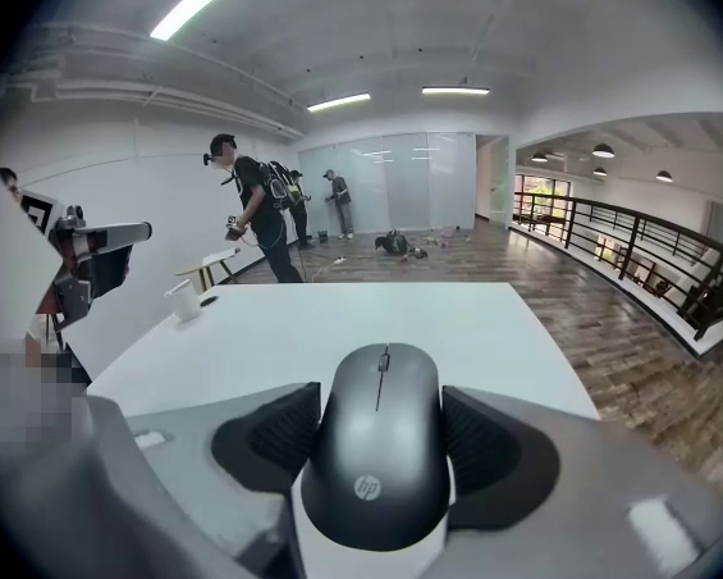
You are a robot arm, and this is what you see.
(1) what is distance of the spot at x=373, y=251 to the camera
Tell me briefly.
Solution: Estimated at 3.3 metres.
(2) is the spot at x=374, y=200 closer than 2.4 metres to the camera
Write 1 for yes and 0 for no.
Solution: 0
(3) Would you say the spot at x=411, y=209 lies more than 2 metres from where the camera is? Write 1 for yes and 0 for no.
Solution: 1
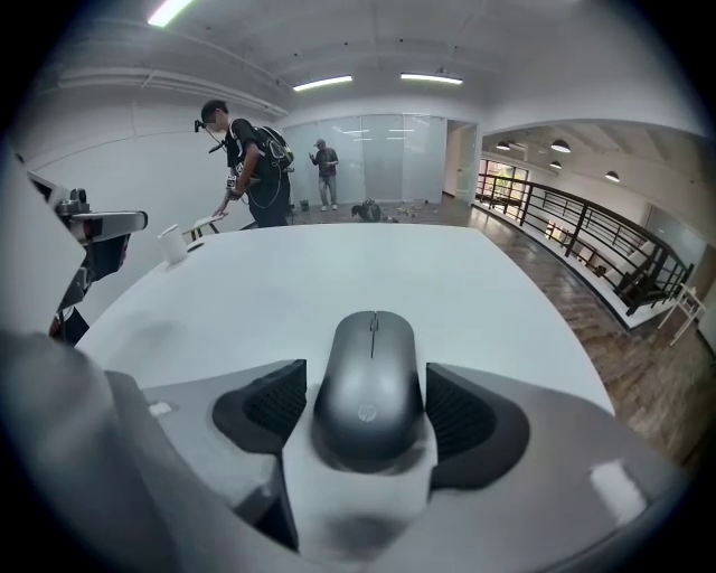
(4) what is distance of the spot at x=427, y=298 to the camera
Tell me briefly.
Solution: Estimated at 0.2 metres.
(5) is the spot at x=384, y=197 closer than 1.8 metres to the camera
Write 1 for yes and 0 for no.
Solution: 0
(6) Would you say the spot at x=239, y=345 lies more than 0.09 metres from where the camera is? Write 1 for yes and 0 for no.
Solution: 1
